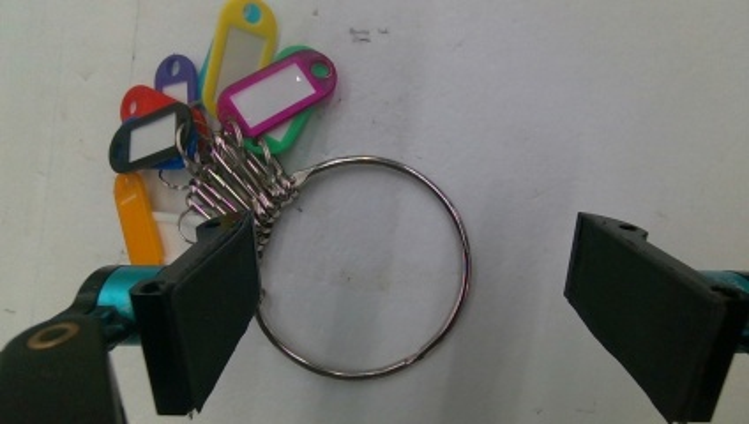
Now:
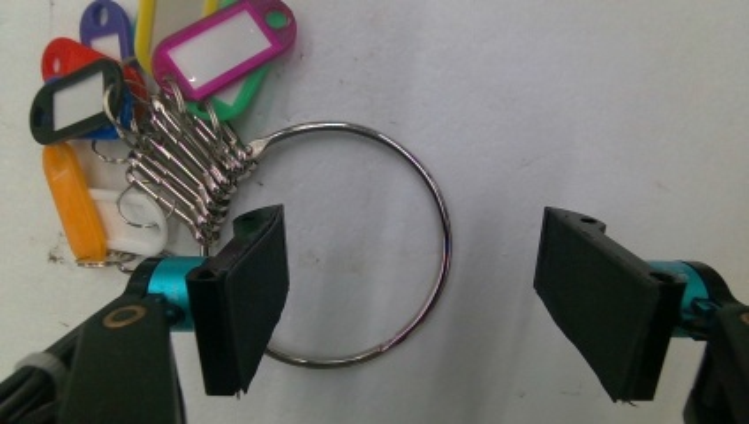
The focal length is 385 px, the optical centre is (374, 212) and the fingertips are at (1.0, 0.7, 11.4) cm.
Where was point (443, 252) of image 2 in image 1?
[463, 273]
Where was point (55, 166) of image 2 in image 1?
[125, 192]
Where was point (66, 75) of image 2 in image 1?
[142, 115]
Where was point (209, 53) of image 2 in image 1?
[263, 98]
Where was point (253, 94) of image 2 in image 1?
[298, 132]
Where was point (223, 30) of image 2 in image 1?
[276, 79]
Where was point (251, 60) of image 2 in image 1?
[298, 104]
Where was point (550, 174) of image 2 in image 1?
[559, 202]
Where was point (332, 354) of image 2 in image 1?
[362, 366]
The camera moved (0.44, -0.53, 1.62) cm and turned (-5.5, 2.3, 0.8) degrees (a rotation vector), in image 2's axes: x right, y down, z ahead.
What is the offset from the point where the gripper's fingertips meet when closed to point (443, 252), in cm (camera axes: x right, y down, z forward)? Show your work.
Match in image 1: (463, 273)
Lens distortion: small
With the camera's turn undone = (463, 273) rotated by (5.5, -2.3, -0.8) degrees = (447, 234)
Disparity in y = 234 - 252 = -18 px
Pixels from centre = 234 - 212 = 22 px
Depth = (focal length * move down - pixels from centre * move ahead) / disparity = (385 * (-0.53) - 22 * 1.62) / (-18) = (-204.05 - 35.64) / (-18) = -239.69 / (-18) = 13.3 cm
Right of the camera = (x - centre x) * depth / focal length = (443 - 374) * 13.3 / 385 = 2.4 cm
Down from the camera = (y - centre y) * depth / focal length = (252 - 212) * 13.3 / 385 = 1.4 cm
Offset = (right, down, depth) - fingertips = (2.4, 1.4, 13.3) - (1.0, 0.7, 11.4) = (1.4, 0.7, 1.9) cm
Between the fingers? no
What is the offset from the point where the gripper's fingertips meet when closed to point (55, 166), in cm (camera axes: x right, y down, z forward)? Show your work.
Match in image 1: (125, 192)
Lens distortion: small
With the camera's turn undone = (125, 192) rotated by (5.5, -2.3, -0.8) degrees = (99, 157)
Disparity in x = 99 - 55 = 44 px
Pixels from centre = 99 - 374 = -275 px
Depth = (focal length * move right - pixels from centre * move ahead) / disparity = (385 * 0.44 - (-275) * 1.62) / 44 = (169.4 - (-445.5)) / 44 = 614.9 / 44 = 14.0 cm
Right of the camera ~ -11.8 cm
Down from the camera ~ -1.7 cm
Offset = (right, down, depth) - fingertips = (-11.8, -1.7, 14.0) - (1.0, 0.7, 11.4) = (-12.8, -2.4, 2.6) cm
Between the fingers? no
